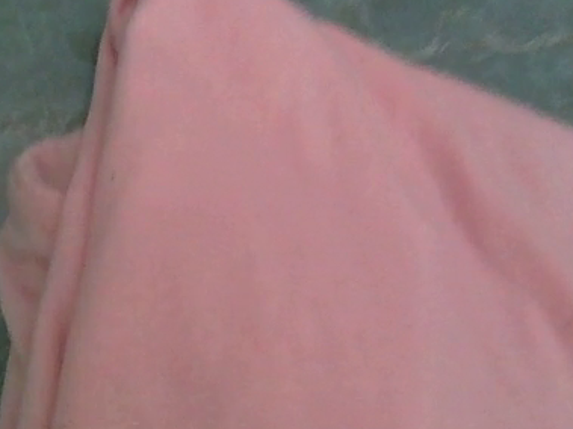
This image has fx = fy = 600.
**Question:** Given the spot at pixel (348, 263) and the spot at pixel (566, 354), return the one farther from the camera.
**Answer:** the spot at pixel (566, 354)

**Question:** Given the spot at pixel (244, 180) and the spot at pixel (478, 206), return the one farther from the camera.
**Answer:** the spot at pixel (478, 206)

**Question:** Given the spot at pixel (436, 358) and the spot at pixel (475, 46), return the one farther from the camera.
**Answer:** the spot at pixel (475, 46)

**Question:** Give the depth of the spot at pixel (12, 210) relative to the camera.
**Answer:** 15.5 cm

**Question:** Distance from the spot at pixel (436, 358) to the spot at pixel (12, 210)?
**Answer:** 12.8 cm

